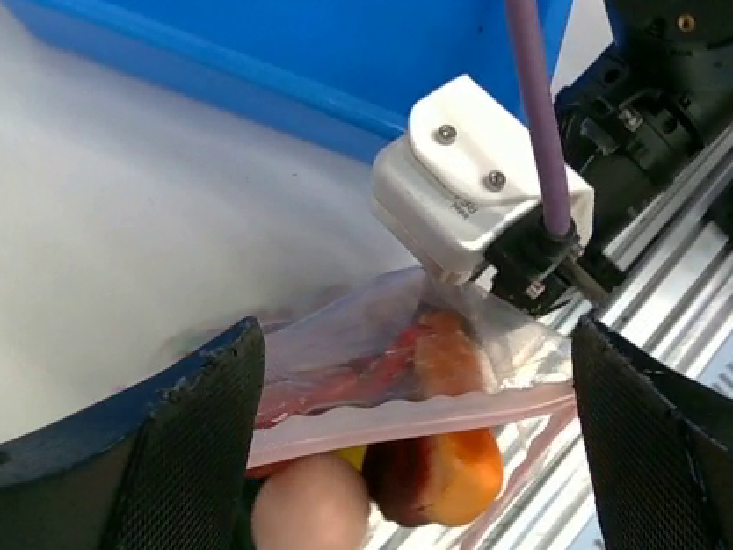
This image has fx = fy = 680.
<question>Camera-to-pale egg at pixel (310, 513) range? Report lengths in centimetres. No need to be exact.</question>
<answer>26 centimeters</answer>
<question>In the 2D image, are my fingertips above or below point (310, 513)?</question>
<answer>above</answer>
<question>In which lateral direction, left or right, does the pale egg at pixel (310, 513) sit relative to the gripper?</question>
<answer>left</answer>
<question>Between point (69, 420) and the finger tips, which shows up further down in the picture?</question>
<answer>point (69, 420)</answer>
